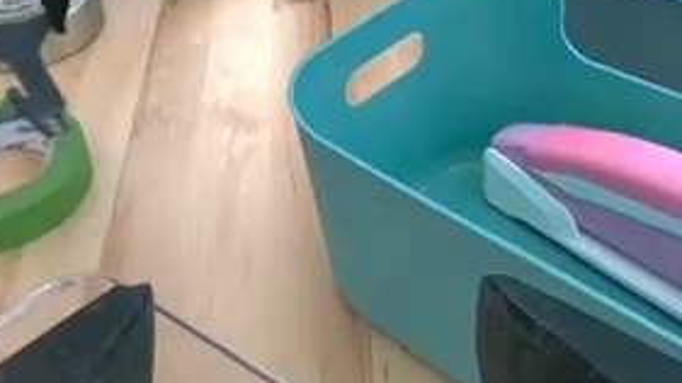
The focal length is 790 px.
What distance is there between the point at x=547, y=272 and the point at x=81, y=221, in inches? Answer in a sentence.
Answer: They're about 11.3 inches apart.
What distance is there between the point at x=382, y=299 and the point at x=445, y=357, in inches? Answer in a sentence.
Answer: They're about 1.4 inches apart.
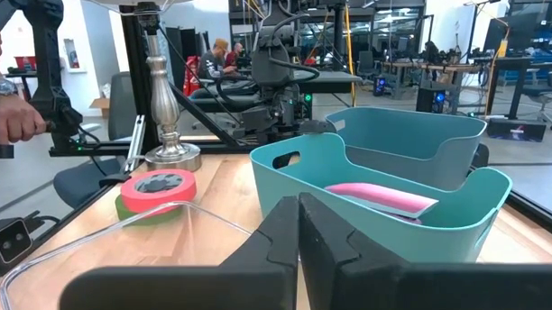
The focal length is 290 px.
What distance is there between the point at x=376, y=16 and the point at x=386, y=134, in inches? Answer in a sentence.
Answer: They're about 207.6 inches apart.
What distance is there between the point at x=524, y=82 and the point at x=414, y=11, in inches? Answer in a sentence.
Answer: They're about 88.2 inches apart.
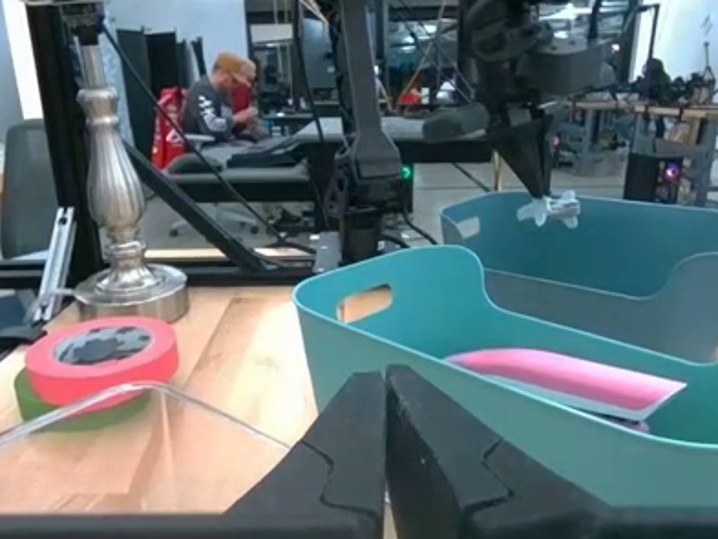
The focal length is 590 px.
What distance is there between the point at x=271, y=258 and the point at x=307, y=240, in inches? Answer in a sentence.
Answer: They're about 5.7 inches apart.
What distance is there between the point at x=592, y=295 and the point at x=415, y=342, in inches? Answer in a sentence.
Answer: They're about 6.3 inches apart.
